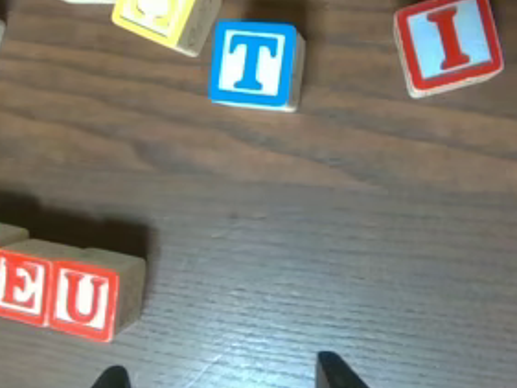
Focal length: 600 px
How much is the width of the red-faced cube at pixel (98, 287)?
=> about 1.5 inches
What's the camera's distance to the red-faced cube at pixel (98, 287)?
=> about 9.6 inches
